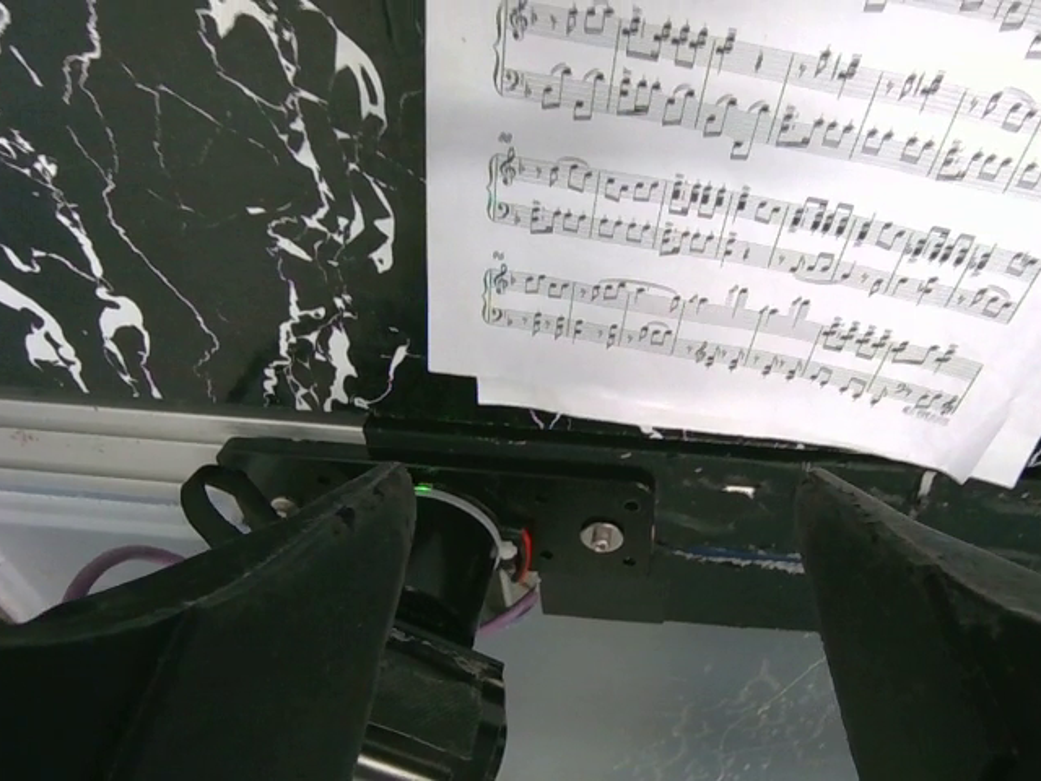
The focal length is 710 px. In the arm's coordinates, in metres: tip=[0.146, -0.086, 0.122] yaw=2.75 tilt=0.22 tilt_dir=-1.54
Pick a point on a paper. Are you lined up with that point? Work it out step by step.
Paper: at (801, 212)
Where the gripper would land: (635, 250)
Gap right in the image ≈ 0.051 m
Gap up in the image ≈ 0.016 m
Image right, in the arm's axes = (cos(yaw), sin(yaw)) = (cos(2.75), sin(2.75)) = (-0.924, 0.382)
Image up, in the arm's axes = (-sin(yaw), cos(yaw)) = (-0.382, -0.924)
Move = gap right × image right + gap up × image up = 0.051 × (-0.924, 0.382) + 0.016 × (-0.382, -0.924) = (-0.053, 0.005) m
Target = tip + move = (0.146, -0.086) + (-0.053, 0.005) = (0.093, -0.081) m
Length of the move = √((-0.053)² + 0.005²) = 0.053 m
Lined up (within 0.02 m)? 0.053 ≥ 0.02, so no
